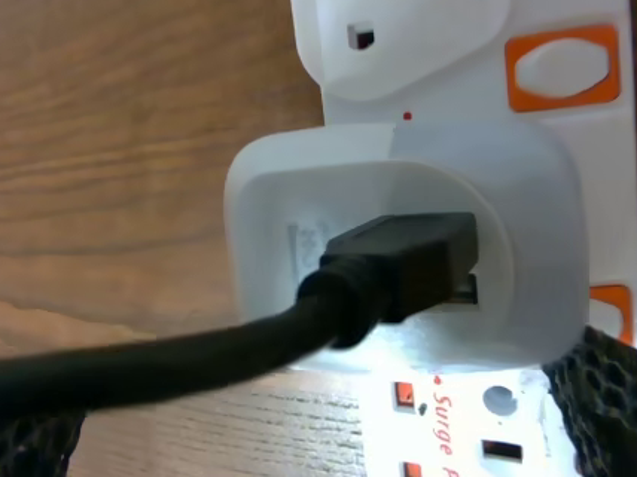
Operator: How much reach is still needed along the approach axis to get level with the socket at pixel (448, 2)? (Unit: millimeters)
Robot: About 37 millimeters along the axis.
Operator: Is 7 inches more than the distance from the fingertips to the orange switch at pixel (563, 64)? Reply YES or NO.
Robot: YES
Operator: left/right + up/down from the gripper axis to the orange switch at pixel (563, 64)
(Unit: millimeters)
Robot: Shift 54 millimeters to the right and 57 millimeters up.
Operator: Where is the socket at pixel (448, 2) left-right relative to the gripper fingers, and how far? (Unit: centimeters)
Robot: Probably 3.2 centimeters to the right.
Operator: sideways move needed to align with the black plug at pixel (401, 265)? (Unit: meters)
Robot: About 0.012 meters to the right.
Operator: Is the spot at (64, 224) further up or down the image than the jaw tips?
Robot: In the image, the spot at (64, 224) appears further up.
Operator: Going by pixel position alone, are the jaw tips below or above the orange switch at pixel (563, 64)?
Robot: The jaw tips appear below the orange switch at pixel (563, 64) in the photo.
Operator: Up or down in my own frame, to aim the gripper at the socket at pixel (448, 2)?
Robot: In the gripper frame, pointing straight at the socket at pixel (448, 2) requires the gripper to move up.
